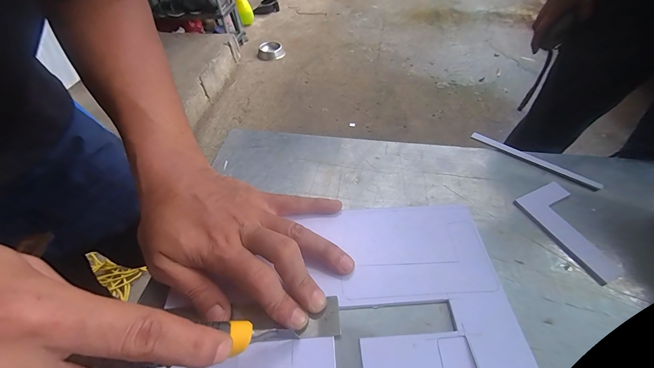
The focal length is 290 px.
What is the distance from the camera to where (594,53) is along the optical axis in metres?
0.545

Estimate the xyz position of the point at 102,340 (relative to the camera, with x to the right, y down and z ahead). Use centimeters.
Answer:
(-9.1, 6.3, 11.6)

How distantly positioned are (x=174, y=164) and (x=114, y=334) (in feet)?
0.462

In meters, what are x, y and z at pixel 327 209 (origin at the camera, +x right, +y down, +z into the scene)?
(0.001, 0.022, 0.253)

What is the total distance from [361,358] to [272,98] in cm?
169.3

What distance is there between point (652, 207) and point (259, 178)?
35.5cm

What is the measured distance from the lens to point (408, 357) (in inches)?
7.29

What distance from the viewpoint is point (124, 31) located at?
0.254m

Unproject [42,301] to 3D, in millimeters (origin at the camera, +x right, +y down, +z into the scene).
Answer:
(-106, 44, 107)

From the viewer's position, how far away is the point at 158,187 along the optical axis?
0.221m

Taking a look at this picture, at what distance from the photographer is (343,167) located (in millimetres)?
294

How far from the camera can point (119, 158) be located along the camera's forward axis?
1.524 ft

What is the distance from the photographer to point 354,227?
0.812 feet

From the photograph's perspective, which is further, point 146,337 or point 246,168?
point 246,168

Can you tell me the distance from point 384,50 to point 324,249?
213.8 centimetres

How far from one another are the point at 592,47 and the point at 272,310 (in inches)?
28.22

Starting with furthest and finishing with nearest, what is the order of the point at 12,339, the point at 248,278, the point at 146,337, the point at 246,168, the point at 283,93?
the point at 283,93 > the point at 246,168 > the point at 248,278 > the point at 146,337 > the point at 12,339

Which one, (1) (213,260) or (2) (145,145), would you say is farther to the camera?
(2) (145,145)

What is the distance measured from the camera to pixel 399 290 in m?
0.212

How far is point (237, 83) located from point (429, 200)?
1.834 meters

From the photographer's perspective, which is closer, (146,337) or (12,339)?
(12,339)

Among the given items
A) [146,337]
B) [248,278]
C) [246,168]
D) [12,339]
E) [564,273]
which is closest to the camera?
[12,339]

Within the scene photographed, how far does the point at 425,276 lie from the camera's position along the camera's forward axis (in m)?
0.217
